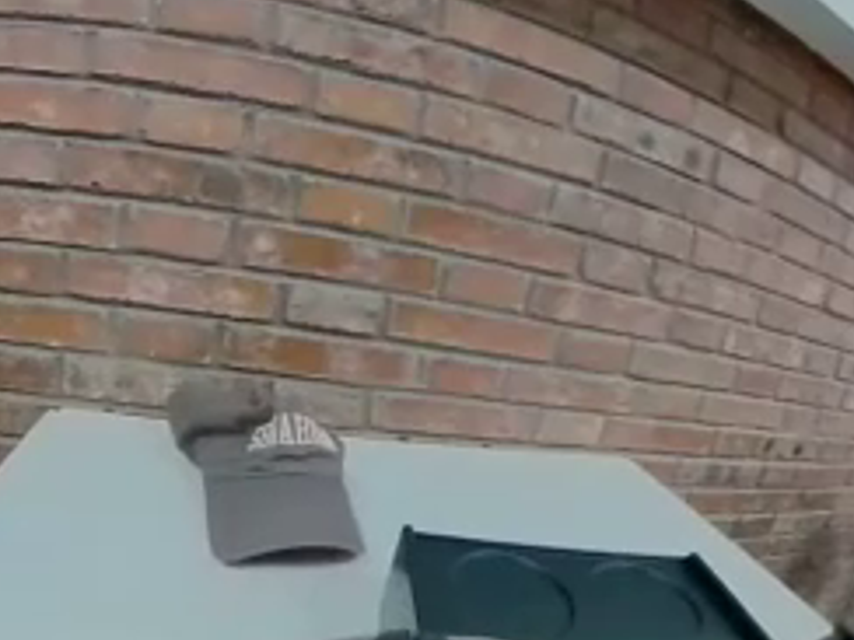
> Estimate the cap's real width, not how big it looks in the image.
roughly 12.3 centimetres
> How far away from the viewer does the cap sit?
roughly 42.4 centimetres
